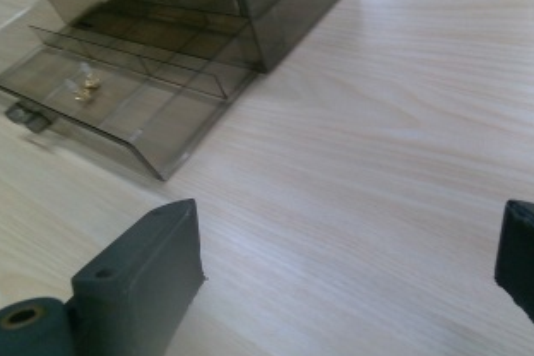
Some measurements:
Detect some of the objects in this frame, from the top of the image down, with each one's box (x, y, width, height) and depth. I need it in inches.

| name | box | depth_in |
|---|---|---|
| small gold earring | [84, 74, 17, 15] | 10.6 |
| small gold earring | [74, 89, 18, 14] | 10.3 |

